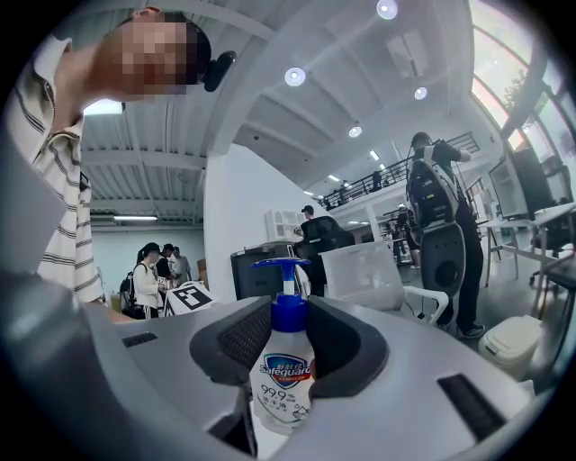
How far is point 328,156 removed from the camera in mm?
5951

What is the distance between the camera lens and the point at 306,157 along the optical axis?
243.38 inches

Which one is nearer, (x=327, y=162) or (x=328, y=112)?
(x=328, y=112)

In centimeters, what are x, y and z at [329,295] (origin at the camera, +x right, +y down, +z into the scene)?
(23.4, 37.5, 71.7)

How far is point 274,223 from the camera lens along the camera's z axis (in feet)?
8.959

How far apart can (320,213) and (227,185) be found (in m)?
3.131

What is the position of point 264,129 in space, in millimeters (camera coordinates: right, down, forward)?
(-974, -3994, 4628)

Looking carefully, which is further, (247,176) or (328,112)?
(328,112)

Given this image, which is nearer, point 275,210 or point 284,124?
point 275,210

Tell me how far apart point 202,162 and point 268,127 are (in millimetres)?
4221

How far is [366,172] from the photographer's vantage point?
18.307 feet

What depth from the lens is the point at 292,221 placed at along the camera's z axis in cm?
307.1

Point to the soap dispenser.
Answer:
(283, 383)

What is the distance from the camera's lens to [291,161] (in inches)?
248.10

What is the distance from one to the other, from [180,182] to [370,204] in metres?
6.020

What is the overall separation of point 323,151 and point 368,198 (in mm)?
3211

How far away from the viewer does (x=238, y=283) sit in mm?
1374

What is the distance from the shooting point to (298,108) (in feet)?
13.218
